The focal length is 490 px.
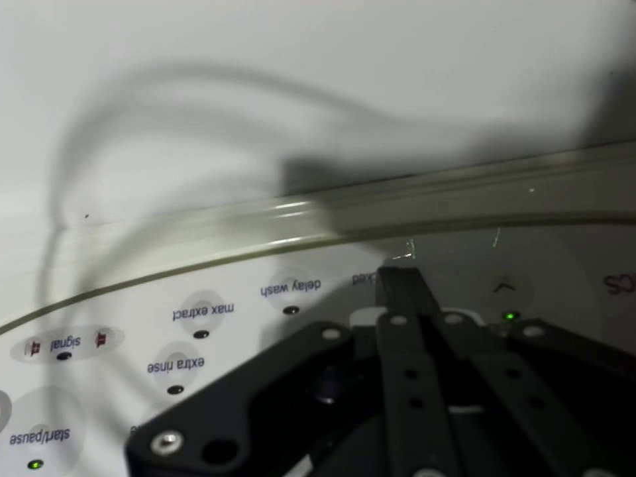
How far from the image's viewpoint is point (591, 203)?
190mm

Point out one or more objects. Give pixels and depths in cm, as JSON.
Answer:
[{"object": "arrow button", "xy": [505, 285], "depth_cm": 18.0}, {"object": "delay wash button", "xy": [291, 286], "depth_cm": 19.0}]

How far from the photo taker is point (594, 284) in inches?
6.94

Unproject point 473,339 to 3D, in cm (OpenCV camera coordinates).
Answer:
(3.8, 2.5, 11.9)

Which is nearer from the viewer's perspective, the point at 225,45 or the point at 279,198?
the point at 225,45

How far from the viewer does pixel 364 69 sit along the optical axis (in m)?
0.18

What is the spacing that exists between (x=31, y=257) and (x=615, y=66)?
247mm

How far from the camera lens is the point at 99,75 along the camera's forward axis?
0.17 metres

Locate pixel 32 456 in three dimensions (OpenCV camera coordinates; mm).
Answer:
(-104, 80, 176)

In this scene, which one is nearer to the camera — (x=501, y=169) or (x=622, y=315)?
(x=622, y=315)

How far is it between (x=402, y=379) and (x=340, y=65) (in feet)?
0.39

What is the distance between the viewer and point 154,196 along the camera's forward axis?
20.8 cm

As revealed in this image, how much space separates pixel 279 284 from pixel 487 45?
0.378ft

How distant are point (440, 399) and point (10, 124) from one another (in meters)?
0.19

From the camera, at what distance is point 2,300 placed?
20.5 centimetres

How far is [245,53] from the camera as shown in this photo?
172 millimetres

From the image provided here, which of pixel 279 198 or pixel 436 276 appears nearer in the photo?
pixel 436 276

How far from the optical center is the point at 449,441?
0.08 m
